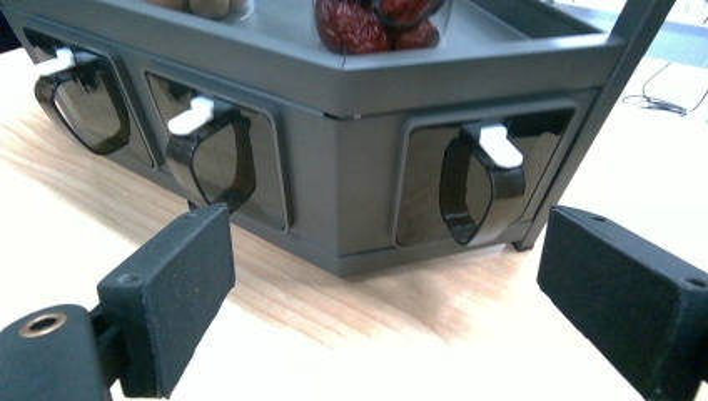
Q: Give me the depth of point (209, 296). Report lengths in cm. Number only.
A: 8.4
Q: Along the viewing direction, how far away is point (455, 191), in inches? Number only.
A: 6.4
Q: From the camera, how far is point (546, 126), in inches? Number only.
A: 5.9
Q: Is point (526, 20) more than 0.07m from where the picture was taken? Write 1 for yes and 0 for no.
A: 1
